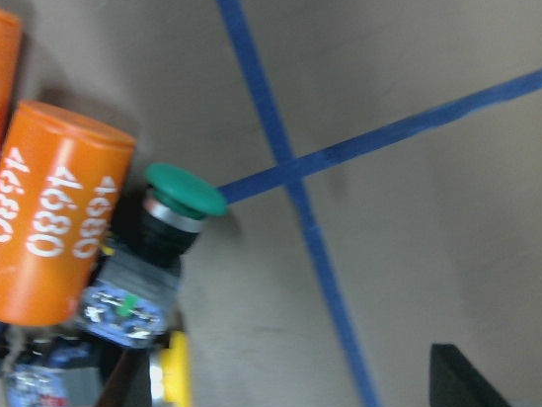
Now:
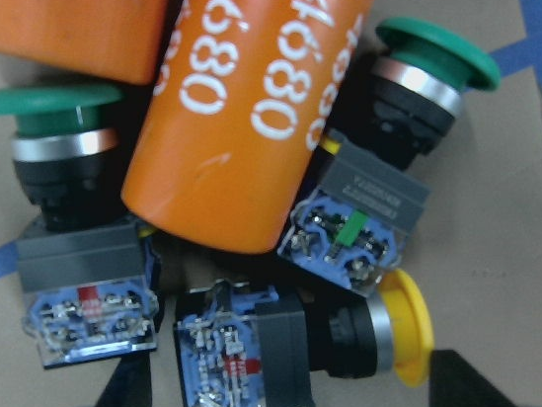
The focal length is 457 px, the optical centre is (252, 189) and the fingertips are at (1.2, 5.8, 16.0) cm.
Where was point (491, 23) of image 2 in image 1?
[248, 157]
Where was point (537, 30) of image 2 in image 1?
[284, 160]
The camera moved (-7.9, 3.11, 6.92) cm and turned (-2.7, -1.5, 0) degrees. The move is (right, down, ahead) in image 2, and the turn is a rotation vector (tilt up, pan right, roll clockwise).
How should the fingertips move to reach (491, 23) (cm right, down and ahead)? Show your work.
Match in image 1: (248, 157)
Lens distortion: small
Without the rotation = (248, 157) rotated by (2.7, 1.5, 0) degrees = (260, 135)
Disparity in x = 260 - 491 = -231 px
Pixels from centre = 260 - 252 = 8 px
Depth = (focal length * move right - pixels from centre * move ahead) / disparity = (457 * (-7.9) - 8 * 6.92) / (-231) = (-3610.3 - 55.36) / (-231) = -3665.66 / (-231) = 15.9 cm
Right of the camera = (x - centre x) * depth / focal length = (491 - 252) * 15.9 / 457 = 8.3 cm
Down from the camera = (y - centre y) * depth / focal length = (23 - 189) * 15.9 / 457 = -5.8 cm
Offset = (right, down, depth) - fingertips = (8.3, -5.8, 15.9) - (1.2, 5.8, 16.0) = (7.1, -11.6, -0.1) cm
Would the fingertips close on that exact spot? no
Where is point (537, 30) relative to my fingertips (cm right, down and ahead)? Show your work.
Match in image 1: (284, 160)
Lens distortion: small
Without the rotation = (284, 160) rotated by (2.7, 1.5, 0) degrees = (296, 138)
Disparity in x = 296 - 537 = -241 px
Pixels from centre = 296 - 252 = 44 px
Depth = (focal length * move right - pixels from centre * move ahead) / disparity = (457 * (-7.9) - 44 * 6.92) / (-241) = (-3610.3 - 304.48) / (-241) = -3914.78 / (-241) = 16.2 cm
Right of the camera = (x - centre x) * depth / focal length = (537 - 252) * 16.2 / 457 = 10.1 cm
Down from the camera = (y - centre y) * depth / focal length = (30 - 189) * 16.2 / 457 = -5.6 cm
Offset = (right, down, depth) - fingertips = (10.1, -5.6, 16.2) - (1.2, 5.8, 16.0) = (8.9, -11.4, 0.2) cm
Would the fingertips close on that exact spot? no
